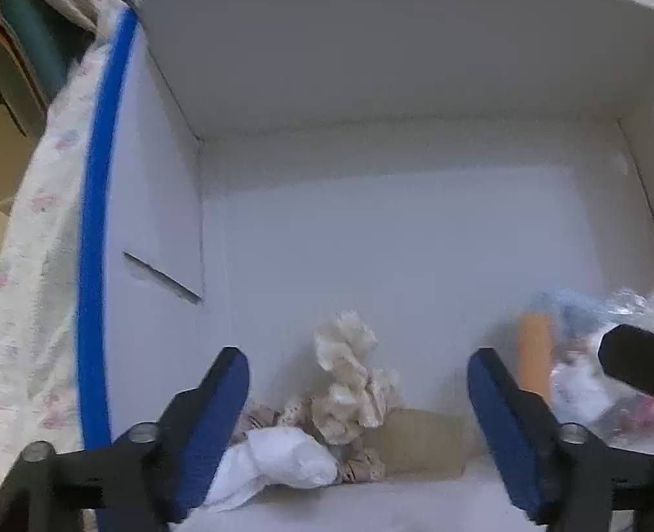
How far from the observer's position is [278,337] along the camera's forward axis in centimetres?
22.0

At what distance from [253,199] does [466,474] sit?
0.655 feet

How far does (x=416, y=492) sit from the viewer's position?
0.546ft

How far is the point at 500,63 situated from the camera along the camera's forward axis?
20.0cm

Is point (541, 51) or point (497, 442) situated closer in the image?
point (497, 442)

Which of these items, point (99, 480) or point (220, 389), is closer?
point (99, 480)

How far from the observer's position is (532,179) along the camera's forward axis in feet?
0.788

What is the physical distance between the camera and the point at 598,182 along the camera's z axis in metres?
0.238

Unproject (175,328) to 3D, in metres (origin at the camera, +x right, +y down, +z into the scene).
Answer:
(-0.072, 0.030, 0.180)

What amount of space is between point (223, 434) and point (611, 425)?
0.167m

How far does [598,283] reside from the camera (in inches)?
8.67

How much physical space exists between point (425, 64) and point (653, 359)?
0.187 m

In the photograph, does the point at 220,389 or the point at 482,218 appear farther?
the point at 482,218

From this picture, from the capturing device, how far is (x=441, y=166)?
24.4 cm

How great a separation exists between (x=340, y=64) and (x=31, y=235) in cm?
26.8

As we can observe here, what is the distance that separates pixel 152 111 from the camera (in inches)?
6.66

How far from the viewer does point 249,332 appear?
222 mm

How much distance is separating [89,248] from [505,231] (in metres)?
0.223

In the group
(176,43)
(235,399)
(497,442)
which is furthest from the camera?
(176,43)

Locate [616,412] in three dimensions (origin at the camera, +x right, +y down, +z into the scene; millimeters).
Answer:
(131, 70, 140)

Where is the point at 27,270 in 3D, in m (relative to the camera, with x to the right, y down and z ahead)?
(-0.233, 0.007, 0.247)

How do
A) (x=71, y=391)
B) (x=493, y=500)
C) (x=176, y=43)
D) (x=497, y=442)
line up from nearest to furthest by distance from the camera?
(x=497, y=442), (x=493, y=500), (x=176, y=43), (x=71, y=391)

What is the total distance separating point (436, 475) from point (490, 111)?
0.234 meters
